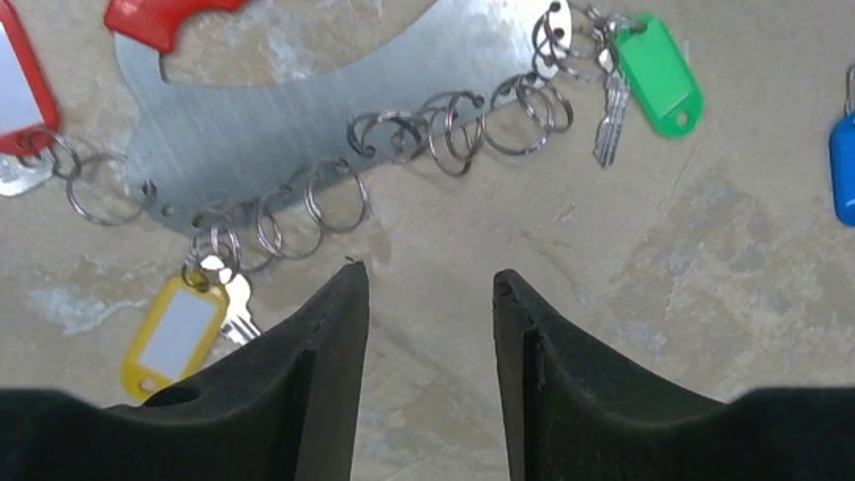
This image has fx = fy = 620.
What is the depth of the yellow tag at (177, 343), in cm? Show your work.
True span: about 2.2 cm
Endpoints: (143, 325), (204, 358)
Apparent span = sqrt((204 - 143)^2 + (358 - 325)^2) = 69 px
Distance from the camera = focal length * true span / apparent span = 620 * 2.2 / 69 = 19.8 cm
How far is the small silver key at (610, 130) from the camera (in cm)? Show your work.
True span: about 3.3 cm
Endpoints: (605, 166), (619, 75)
Apparent span = sqrt((619 - 605)^2 + (166 - 75)^2) = 92 px
Distance from the camera = focal length * true span / apparent span = 620 * 3.3 / 92 = 22.2 cm
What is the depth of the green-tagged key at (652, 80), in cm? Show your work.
True span: about 2.2 cm
Endpoints: (633, 91), (685, 63)
Apparent span = sqrt((685 - 633)^2 + (91 - 63)^2) = 59 px
Distance from the camera = focal length * true span / apparent span = 620 * 2.2 / 59 = 23.1 cm
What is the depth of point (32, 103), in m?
0.18
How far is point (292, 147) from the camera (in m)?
0.20
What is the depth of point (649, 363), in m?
0.25
